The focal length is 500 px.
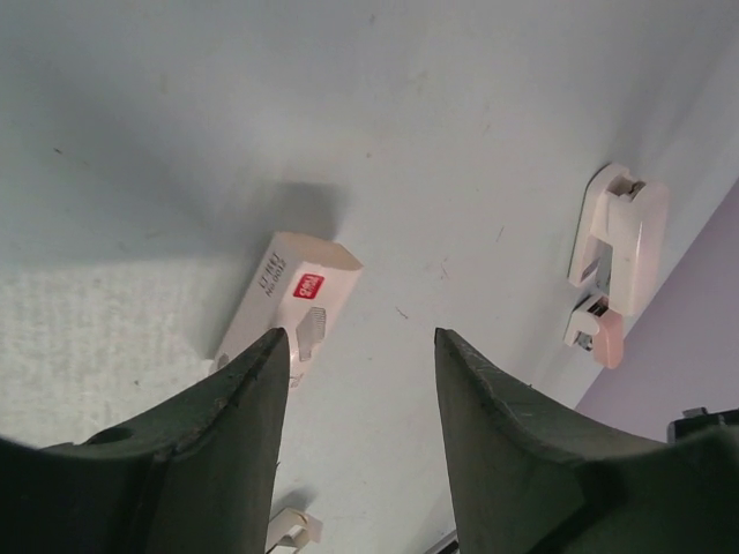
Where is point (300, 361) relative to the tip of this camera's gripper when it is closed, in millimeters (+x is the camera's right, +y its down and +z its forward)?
(-20, 10, 16)

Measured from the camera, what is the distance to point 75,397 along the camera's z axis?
0.139 m

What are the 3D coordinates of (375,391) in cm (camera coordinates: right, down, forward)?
(0.3, 6.1, 26.3)

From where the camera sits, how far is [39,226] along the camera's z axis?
10.7cm

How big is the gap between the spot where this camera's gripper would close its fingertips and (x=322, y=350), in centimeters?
6.2

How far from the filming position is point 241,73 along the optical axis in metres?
0.117

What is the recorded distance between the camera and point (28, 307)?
115mm

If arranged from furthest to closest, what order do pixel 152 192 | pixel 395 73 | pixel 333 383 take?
pixel 333 383
pixel 395 73
pixel 152 192

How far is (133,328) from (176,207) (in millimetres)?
39

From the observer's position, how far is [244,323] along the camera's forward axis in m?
0.154

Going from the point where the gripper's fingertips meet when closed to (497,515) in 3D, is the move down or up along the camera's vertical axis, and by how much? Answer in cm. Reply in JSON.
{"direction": "down", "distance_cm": 1.9}

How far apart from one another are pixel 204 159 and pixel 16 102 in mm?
41

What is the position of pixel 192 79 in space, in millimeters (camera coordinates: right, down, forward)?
(-40, -44, 110)

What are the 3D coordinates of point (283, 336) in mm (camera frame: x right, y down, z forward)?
(-24, 16, 136)

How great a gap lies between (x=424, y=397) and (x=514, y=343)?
9.6cm

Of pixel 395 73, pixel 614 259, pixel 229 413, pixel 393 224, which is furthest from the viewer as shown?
pixel 614 259

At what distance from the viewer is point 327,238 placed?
0.170 metres

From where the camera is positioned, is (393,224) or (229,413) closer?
(229,413)

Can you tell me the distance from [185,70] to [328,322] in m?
0.086

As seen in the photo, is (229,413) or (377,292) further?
(377,292)

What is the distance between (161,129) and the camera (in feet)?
0.368

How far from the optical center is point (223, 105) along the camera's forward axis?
119mm

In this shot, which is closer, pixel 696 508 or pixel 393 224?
pixel 696 508

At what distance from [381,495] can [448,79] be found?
0.315 metres

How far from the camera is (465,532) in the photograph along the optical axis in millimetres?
100

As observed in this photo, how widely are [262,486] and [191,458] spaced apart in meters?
0.048

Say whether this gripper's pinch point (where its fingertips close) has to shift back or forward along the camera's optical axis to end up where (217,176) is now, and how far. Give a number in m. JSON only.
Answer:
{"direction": "back", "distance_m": 0.021}
